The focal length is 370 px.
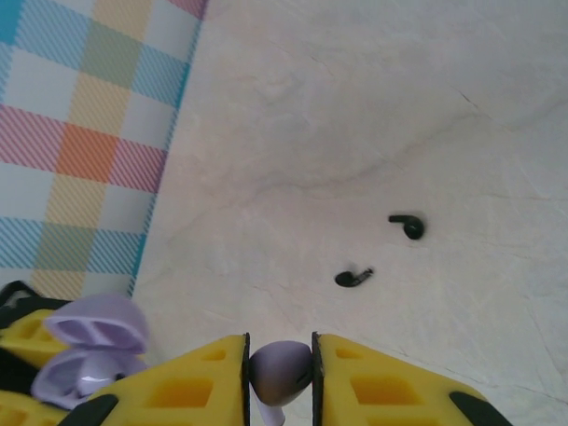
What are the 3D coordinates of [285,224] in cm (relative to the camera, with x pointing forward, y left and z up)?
(39.4, -0.2, -1.2)

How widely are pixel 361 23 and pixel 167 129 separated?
18.47 inches

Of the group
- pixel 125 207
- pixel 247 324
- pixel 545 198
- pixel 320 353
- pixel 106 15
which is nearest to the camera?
pixel 320 353

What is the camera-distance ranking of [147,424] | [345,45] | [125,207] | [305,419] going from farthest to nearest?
1. [125,207]
2. [345,45]
3. [305,419]
4. [147,424]

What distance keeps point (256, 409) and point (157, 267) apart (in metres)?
0.326

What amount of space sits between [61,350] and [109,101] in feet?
1.954

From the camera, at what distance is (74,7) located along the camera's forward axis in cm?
57.8

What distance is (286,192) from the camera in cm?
40.1

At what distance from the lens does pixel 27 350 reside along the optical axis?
15.2 cm

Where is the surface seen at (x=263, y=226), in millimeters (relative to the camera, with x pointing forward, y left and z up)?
(421, 24, -16)

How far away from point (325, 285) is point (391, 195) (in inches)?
4.03

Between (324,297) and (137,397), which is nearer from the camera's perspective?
(137,397)

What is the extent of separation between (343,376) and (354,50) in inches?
13.90

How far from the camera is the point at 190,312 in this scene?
1.678 ft

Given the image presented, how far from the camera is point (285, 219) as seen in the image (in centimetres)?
39.5

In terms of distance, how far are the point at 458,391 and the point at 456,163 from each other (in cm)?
23.4

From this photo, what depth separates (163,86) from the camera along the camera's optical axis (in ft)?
2.275

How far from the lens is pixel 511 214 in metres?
0.235

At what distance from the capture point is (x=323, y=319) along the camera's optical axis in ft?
1.096

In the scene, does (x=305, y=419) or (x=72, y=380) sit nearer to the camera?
(x=72, y=380)

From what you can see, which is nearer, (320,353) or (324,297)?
(320,353)

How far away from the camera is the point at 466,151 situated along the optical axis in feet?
0.862

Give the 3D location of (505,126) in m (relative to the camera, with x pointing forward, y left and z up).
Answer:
(0.246, -0.147, 0.058)
